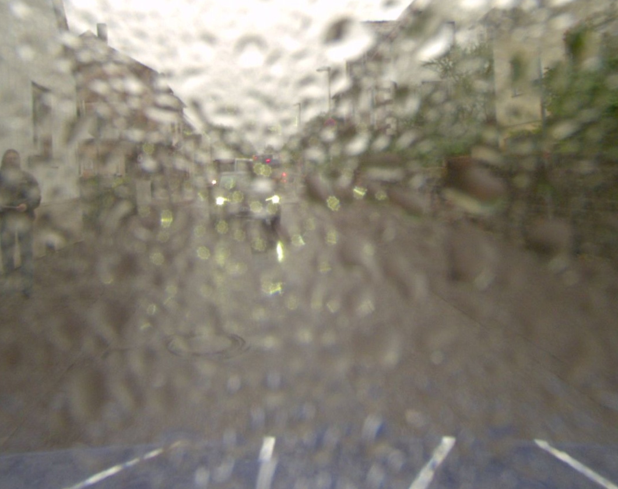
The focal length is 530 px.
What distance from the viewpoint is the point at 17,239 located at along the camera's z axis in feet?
19.6

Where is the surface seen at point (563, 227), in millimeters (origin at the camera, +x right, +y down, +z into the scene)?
(3739, -304, 8256)

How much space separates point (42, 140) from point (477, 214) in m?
8.56

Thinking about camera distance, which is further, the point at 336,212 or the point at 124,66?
the point at 124,66

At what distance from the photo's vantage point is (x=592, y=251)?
7629 millimetres

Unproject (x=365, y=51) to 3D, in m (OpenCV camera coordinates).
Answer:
(2.91, -10.34, 27.45)

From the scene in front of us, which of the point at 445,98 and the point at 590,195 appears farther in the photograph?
the point at 445,98

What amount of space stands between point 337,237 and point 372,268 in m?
3.38

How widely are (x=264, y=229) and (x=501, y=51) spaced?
11771 mm

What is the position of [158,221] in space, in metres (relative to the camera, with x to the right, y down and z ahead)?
(-4.70, -0.74, 16.12)

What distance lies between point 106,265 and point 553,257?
700cm

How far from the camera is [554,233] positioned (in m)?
8.46

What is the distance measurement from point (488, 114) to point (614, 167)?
1976 cm

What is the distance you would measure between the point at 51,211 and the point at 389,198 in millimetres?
13162

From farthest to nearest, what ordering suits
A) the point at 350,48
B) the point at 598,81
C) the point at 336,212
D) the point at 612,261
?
the point at 350,48 → the point at 336,212 → the point at 598,81 → the point at 612,261

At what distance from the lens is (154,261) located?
31.0 ft

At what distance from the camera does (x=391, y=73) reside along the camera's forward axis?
980 inches

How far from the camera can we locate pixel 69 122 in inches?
406

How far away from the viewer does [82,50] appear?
116ft

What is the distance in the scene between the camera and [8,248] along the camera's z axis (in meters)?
5.94

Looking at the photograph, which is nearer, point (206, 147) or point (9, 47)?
point (9, 47)

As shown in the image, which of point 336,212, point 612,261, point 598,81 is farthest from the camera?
point 336,212

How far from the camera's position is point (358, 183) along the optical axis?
21535 mm
